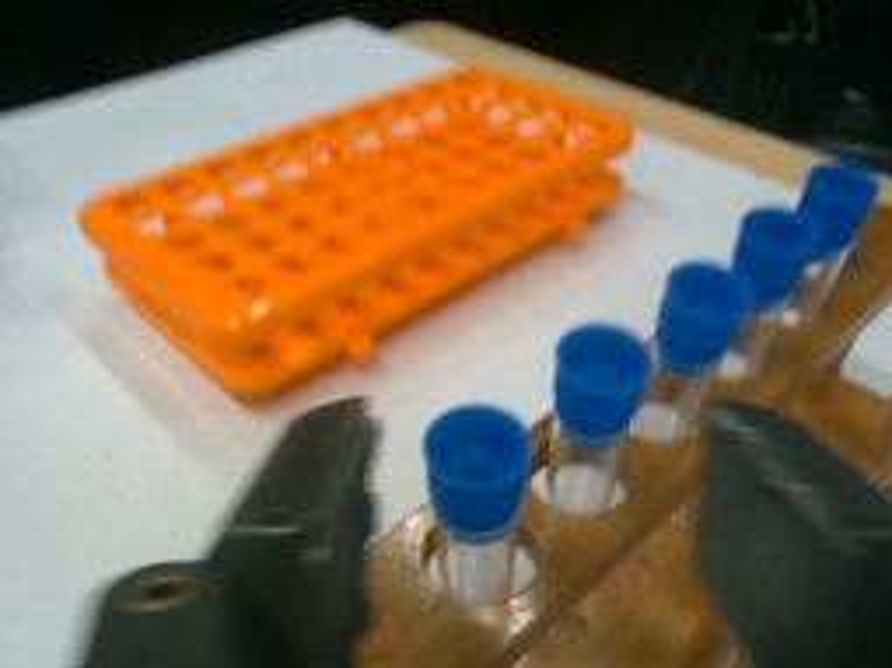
Q1. If the arm's fingers were set just wide enough for the orange plastic rack at pixel (285, 246), would they be too narrow for the test tube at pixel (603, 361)?
A. yes
B. no
A1. B

Q2. Could a hand that only just wraps around the test tube manage to wrap around the orange plastic rack at pixel (285, 246)?
A. no
B. yes
A2. A

